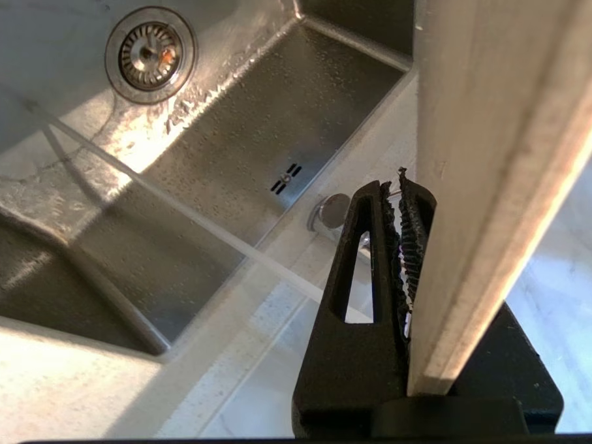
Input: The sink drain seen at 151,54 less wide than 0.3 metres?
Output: Yes.
